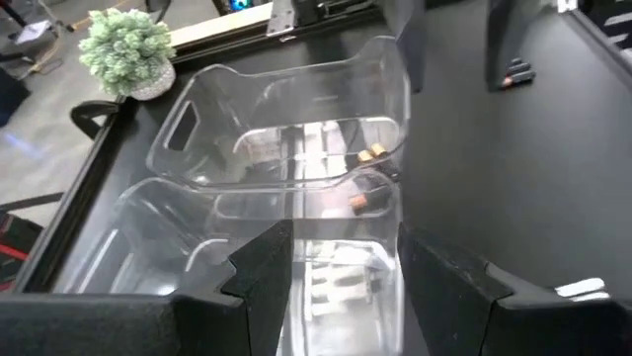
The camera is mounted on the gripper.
What's the distance from my viewpoint to the spot at (567, 257)? I need it in m. A rough figure will do. Digits only.
0.28
Estimate how far from the lens the spot at (80, 245) is. I need it in m. A rough figure will do. Digits only.
0.45
Quick check: how far is the spot at (198, 103) from the spot at (308, 332)? I need it in m. A rough figure will do. Digits only.
0.32
